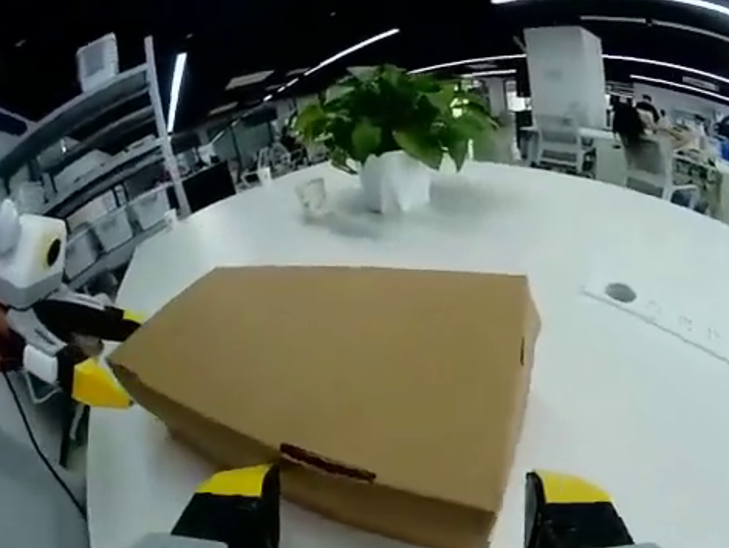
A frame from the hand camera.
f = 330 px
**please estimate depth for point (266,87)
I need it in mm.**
about 5544 mm

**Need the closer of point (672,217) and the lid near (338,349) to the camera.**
the lid near (338,349)

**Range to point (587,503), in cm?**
about 5.3 cm

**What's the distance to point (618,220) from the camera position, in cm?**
about 47.3 cm

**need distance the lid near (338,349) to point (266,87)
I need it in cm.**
about 687.2 cm

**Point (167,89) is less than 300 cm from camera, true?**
no

